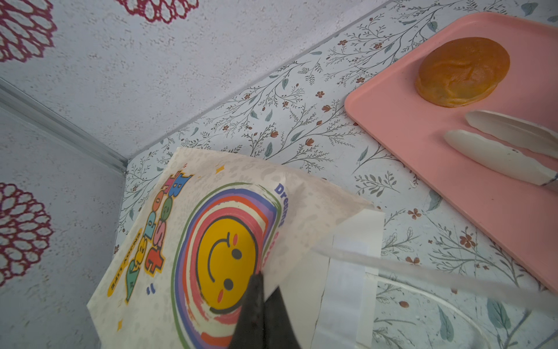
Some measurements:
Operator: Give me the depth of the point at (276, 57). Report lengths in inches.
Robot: 19.4 in
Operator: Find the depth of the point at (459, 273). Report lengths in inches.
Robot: 7.9 in
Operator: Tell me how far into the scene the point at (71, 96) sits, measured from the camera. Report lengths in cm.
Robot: 42.8 cm
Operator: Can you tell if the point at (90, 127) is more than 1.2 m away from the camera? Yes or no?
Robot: no
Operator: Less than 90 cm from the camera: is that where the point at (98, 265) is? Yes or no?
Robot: yes
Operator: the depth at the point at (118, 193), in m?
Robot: 0.548 m
